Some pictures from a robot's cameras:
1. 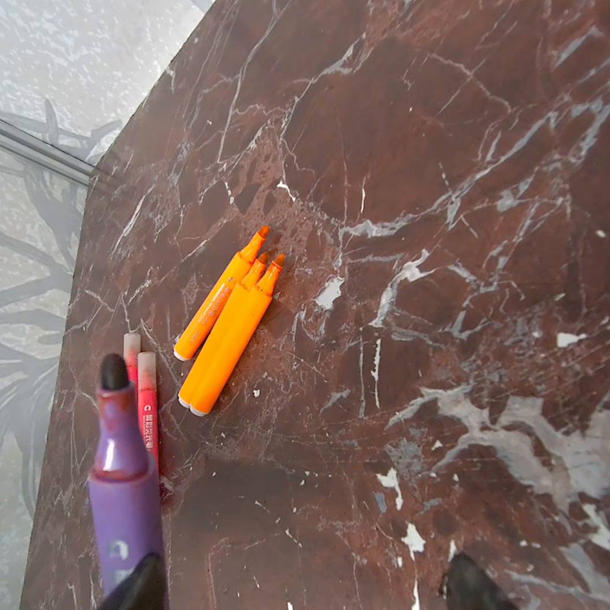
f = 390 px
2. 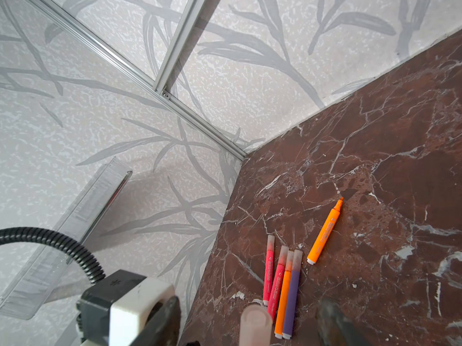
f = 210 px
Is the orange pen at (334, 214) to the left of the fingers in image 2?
no
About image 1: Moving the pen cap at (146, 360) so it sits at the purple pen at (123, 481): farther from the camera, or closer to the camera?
closer
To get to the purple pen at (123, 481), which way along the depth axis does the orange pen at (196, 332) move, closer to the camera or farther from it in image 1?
closer
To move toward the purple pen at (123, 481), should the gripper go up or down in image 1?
up
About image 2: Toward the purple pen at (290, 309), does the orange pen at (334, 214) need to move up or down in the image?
down
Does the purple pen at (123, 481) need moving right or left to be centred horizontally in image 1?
right
